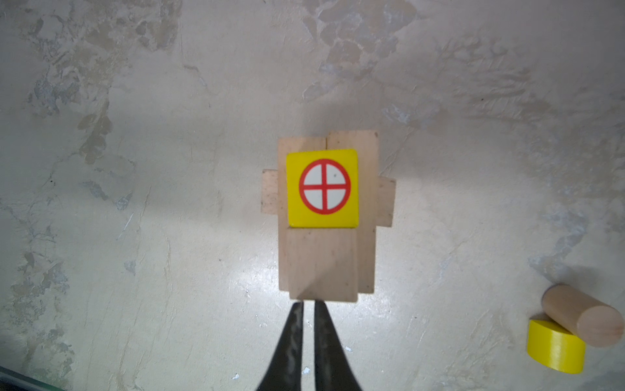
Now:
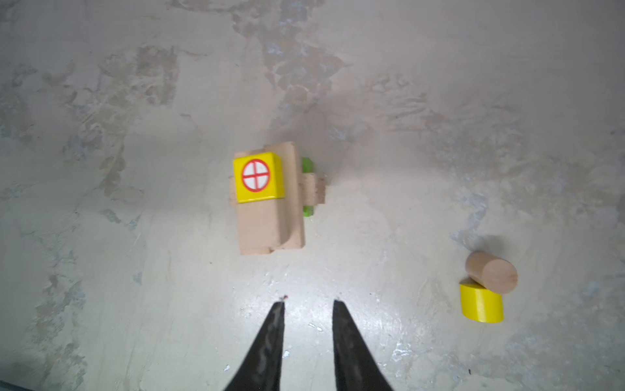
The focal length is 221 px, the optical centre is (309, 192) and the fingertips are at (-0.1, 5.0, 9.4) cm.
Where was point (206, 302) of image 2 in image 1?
[213, 304]
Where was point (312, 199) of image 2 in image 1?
[385, 218]
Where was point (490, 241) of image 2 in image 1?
[581, 273]
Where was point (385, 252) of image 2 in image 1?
[441, 272]
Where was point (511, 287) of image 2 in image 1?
[612, 341]
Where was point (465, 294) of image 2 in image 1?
[536, 332]
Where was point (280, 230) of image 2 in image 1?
[355, 277]
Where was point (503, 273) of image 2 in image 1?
[605, 322]
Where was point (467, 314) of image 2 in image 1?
[533, 355]
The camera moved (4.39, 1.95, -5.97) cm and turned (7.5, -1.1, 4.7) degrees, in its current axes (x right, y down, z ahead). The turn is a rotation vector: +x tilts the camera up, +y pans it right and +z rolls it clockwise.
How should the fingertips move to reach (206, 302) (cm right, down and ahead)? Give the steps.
Match in image 1: (213, 304)
Lens distortion: small
Without the rotation = (213, 304) rotated by (-7.5, 1.1, -4.7) degrees = (222, 350)
Disparity in y = 350 - 302 = 48 px
Pixels from centre = 350 - 192 = 158 px
Depth = (focal length · move down - pixels from centre · move ahead) / disparity = (221 · 1.95 - 158 · (-5.97)) / 48 = (430.95 - (-943.26)) / 48 = 1374.21 / 48 = 28.6 cm
Right of the camera ≈ -13.2 cm
Down from the camera ≈ 13.3 cm
Offset = (right, down, depth) - fingertips = (-13.2, 13.3, 28.6) - (-0.1, 5.0, 9.4) = (-13.1, 8.3, 19.2) cm
Is that point where the fingertips would close? no
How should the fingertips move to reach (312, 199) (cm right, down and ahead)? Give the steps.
Match in image 1: (385, 218)
Lens distortion: small
Without the rotation = (385, 218) rotated by (-7.5, 1.1, -4.7) degrees = (395, 241)
Disparity in x = 395 - 312 = 83 px
Pixels from centre = 395 - 309 = 86 px
Depth = (focal length · move right - pixels from centre · move ahead) / disparity = (221 · 4.39 - 86 · (-5.97)) / 83 = (970.19 - (-513.42)) / 83 = 1483.61 / 83 = 17.9 cm
Right of the camera = (x - centre x) · depth / focal length = (312 - 309) · 17.9 / 221 = 0.2 cm
Down from the camera = (y - centre y) · depth / focal length = (199 - 192) · 17.9 / 221 = 0.6 cm
Offset = (right, down, depth) - fingertips = (0.2, 0.6, 17.9) - (-0.1, 5.0, 9.4) = (0.3, -4.4, 8.5) cm
Is that point where the fingertips would close? no
